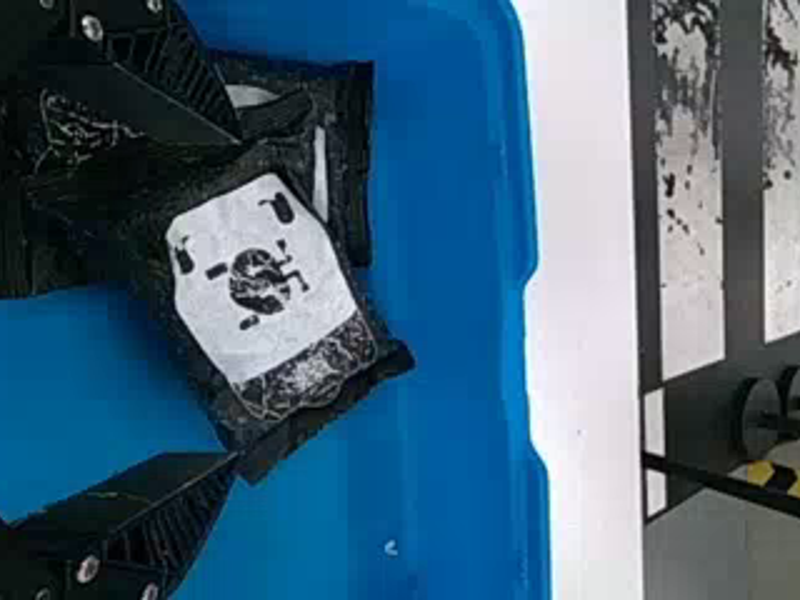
Input: Which direction, left or right, would a camera pan that heads toward the black packet at x=188, y=221? Return JSON.
Output: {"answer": "left"}
Input: In a top-bottom mirrored copy of this photo, which side shows the black packet at x=188, y=221, right or left? Return JSON.
Output: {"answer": "left"}
